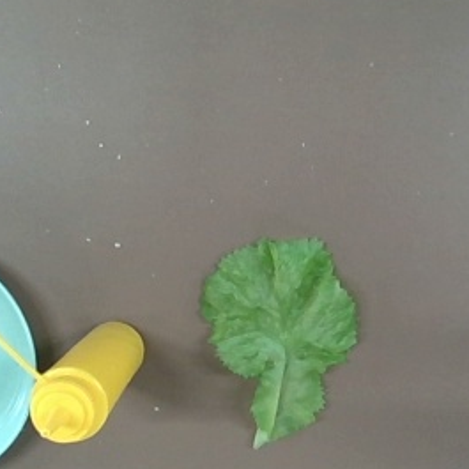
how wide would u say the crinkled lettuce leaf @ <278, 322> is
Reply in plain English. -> 111 mm or so.
